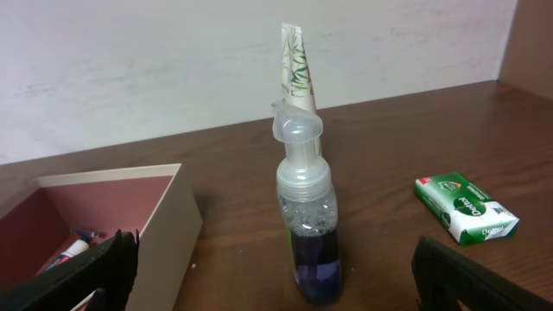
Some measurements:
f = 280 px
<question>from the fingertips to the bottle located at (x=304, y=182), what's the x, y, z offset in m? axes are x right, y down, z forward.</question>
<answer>(0.021, -0.015, 0.098)</answer>
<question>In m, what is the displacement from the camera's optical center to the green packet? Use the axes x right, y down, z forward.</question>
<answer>(0.199, 0.065, 0.272)</answer>
